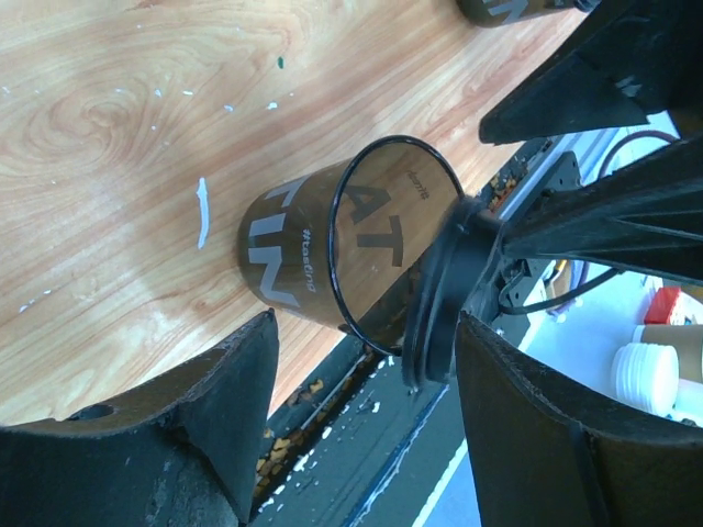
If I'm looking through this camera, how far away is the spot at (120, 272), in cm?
20.7 cm.
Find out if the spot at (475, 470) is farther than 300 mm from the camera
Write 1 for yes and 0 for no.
0
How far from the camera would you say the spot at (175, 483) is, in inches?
2.7 in.
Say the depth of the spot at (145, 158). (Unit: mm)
213 mm.
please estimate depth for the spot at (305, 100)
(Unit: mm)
272 mm.
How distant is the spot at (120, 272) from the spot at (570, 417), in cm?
19.0 cm.
